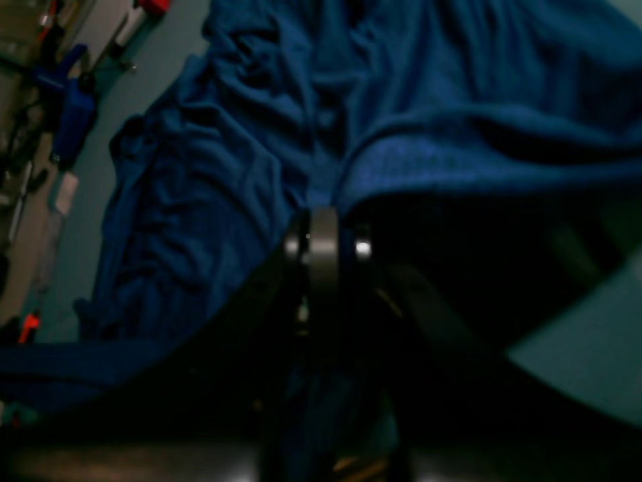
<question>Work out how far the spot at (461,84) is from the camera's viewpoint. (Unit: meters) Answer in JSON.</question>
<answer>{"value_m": 0.188}</answer>
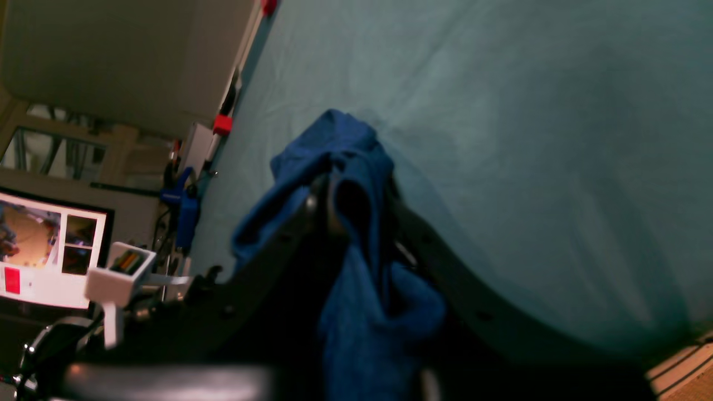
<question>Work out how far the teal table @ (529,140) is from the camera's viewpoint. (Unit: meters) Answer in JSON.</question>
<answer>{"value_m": 0.135}</answer>
